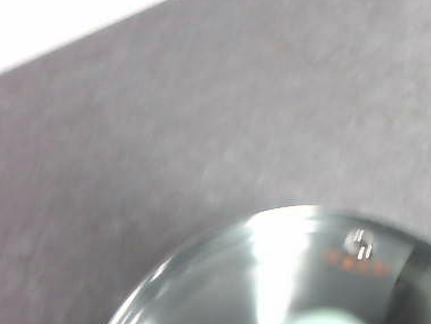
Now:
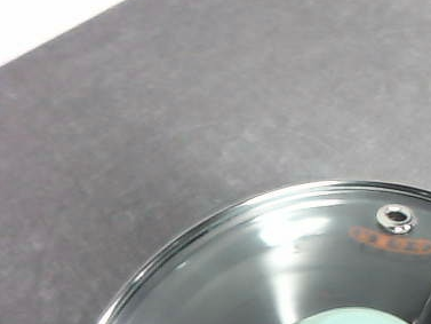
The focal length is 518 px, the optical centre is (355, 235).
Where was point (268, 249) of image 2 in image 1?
[254, 265]
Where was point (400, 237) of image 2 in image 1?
[362, 262]
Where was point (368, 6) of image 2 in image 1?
[344, 45]
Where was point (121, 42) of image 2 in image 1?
[113, 61]
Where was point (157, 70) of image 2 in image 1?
[146, 90]
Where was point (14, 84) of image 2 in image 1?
[8, 93]
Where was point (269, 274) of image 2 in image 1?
[253, 285]
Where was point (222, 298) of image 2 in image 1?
[210, 304]
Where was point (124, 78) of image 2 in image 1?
[114, 95]
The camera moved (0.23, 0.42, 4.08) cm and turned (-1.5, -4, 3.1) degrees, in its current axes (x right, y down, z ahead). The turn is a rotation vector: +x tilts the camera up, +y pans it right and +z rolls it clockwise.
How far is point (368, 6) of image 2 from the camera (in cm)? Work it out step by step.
Same point in image 1: (344, 45)
Lens distortion: small
Corrected for the turn = (344, 45) rotated by (1.5, 4, -3.1) degrees = (369, 29)
Parallax in y = 29 - 6 = 23 px
Pixels from centre = 29 - 235 = -206 px
Depth = (focal length * move down - pixels from centre * move ahead) / parallax = (518 * 0.42 - (-206) * 4.08) / 23 = (217.56 - (-840.48)) / 23 = 1058.04 / 23 = 46.0 cm
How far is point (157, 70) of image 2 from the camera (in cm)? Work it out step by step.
Same point in image 1: (146, 90)
Lens distortion: small
Corrected for the turn = (146, 90) rotated by (1.5, 4, -3.1) degrees = (178, 90)
Parallax in x = 178 - 157 = 21 px
Pixels from centre = 178 - 355 = -177 px
Depth = (focal length * move right - pixels from centre * move ahead) / parallax = (518 * 0.23 - (-177) * 4.08) / 21 = (119.14 - (-722.16)) / 21 = 841.3 / 21 = 40.1 cm
